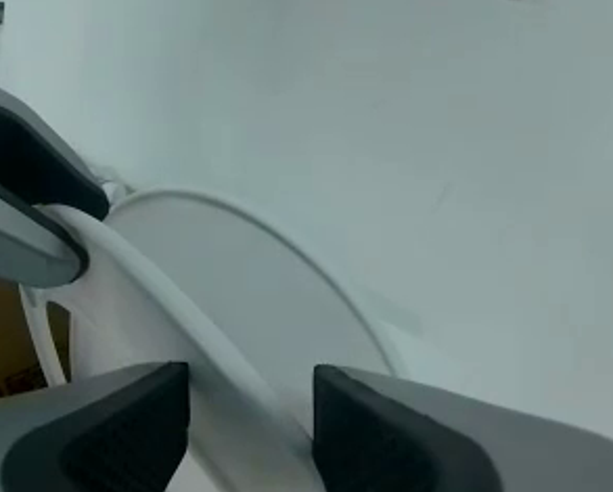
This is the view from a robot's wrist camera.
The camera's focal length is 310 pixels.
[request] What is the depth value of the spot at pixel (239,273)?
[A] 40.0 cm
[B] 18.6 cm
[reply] B
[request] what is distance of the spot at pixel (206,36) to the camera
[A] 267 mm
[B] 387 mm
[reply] B
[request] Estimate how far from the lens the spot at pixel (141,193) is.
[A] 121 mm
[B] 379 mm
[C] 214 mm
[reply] C
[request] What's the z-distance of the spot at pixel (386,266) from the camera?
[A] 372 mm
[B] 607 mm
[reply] A
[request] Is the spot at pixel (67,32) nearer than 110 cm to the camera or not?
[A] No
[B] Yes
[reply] B
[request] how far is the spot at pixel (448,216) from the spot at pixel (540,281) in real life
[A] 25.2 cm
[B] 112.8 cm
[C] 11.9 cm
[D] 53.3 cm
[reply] C
